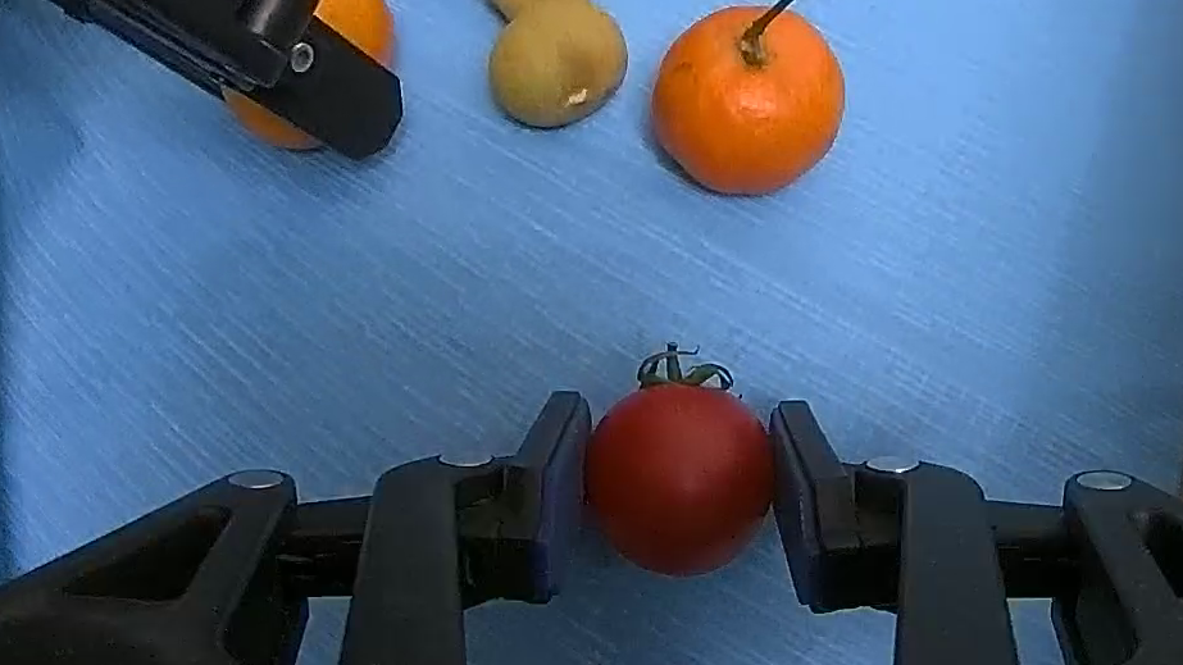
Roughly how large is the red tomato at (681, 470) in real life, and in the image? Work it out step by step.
Physical span ~ 3.0 cm
Edges: (619, 554), (738, 396)
Span in pixels = sqrt((738 - 619)**2 + (554 - 396)**2) = 198 px
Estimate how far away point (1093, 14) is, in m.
0.24
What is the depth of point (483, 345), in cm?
17.9
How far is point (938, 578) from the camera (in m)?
0.07
